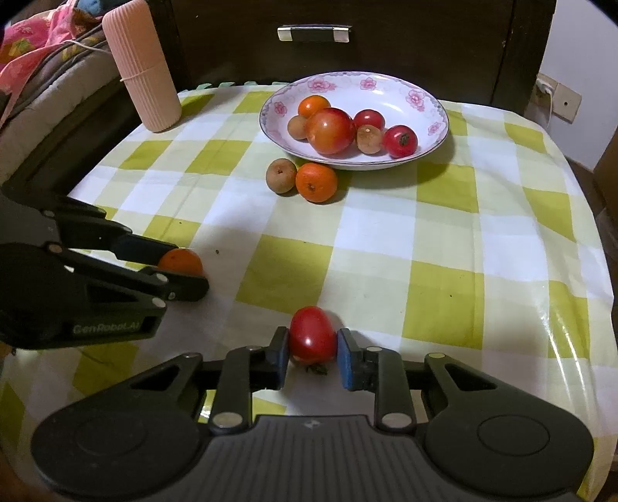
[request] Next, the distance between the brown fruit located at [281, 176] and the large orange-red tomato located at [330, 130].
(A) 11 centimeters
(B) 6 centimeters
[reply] B
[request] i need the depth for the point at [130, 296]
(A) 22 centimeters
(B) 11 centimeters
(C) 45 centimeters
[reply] B
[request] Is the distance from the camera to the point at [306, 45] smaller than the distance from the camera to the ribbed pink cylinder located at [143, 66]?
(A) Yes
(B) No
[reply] B
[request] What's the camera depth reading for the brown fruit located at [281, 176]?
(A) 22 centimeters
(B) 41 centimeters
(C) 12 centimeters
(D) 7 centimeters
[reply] A
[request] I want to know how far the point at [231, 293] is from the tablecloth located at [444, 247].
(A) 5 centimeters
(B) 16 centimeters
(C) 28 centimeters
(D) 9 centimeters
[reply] B
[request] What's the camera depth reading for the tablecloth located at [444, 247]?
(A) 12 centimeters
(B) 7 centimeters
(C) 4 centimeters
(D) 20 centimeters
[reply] D
